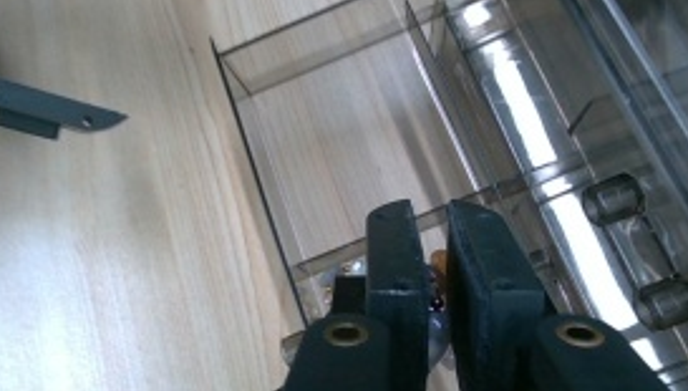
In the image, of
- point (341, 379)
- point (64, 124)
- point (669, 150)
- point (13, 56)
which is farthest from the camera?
point (13, 56)

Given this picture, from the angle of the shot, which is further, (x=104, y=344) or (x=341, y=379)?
(x=104, y=344)

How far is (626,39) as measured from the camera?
0.374 ft

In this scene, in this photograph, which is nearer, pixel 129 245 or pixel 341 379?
pixel 341 379

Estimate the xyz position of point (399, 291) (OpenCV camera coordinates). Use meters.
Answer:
(0.008, 0.014, 0.077)

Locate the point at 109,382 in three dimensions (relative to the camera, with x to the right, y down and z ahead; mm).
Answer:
(-87, 69, 207)

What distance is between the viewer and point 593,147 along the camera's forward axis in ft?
0.425

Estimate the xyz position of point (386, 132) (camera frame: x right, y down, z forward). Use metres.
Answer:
(0.018, -0.026, 0.229)

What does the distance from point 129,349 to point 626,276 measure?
175 millimetres

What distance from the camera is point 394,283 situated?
0.078 metres

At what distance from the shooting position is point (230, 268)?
0.217 meters

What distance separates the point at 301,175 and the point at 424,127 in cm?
5.5

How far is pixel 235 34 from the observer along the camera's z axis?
0.254 meters

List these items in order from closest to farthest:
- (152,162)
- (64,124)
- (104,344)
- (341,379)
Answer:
(341,379) → (64,124) → (104,344) → (152,162)

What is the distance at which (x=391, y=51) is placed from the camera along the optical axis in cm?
24.2

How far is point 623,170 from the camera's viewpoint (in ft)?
0.392

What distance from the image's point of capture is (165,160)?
23.6 cm

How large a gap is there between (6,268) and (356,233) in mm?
141

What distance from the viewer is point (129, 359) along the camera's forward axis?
0.209 meters

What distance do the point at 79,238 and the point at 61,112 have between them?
7.0 cm

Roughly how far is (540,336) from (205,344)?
0.164 metres

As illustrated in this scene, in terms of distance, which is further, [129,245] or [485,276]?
[129,245]

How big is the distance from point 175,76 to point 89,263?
0.088 m
